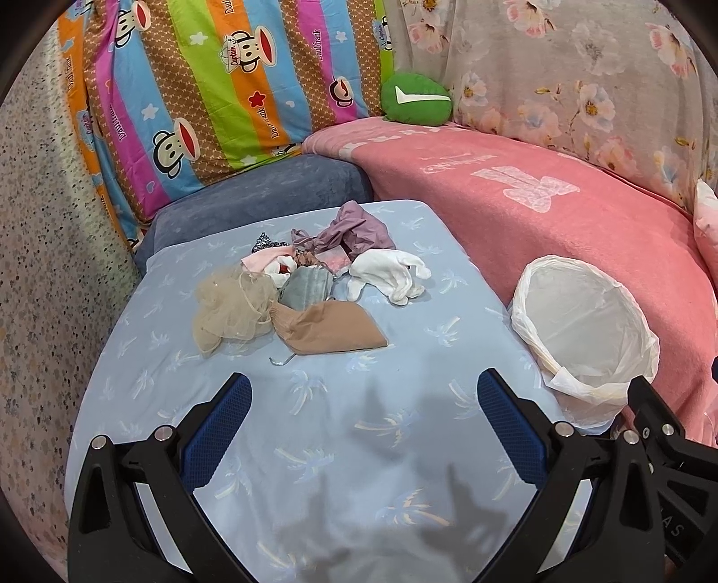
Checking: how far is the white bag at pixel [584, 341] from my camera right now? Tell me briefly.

The depth of the white bag at pixel [584, 341] is 381 mm.

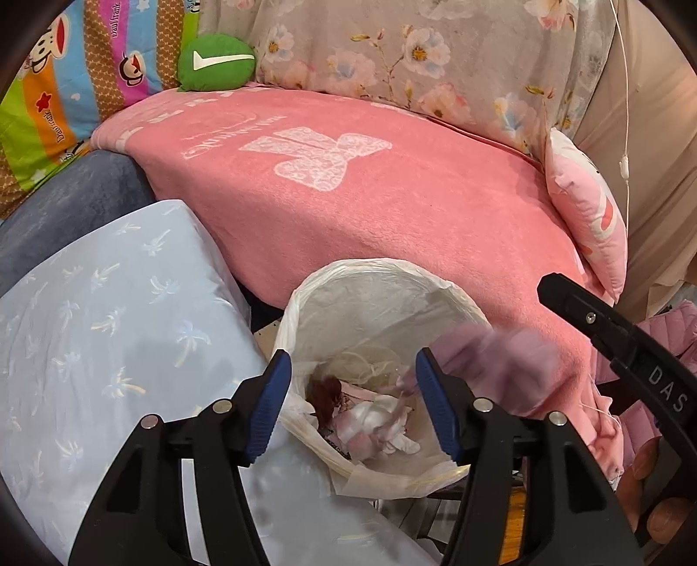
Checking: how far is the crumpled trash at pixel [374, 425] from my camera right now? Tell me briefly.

The depth of the crumpled trash at pixel [374, 425] is 316 mm.

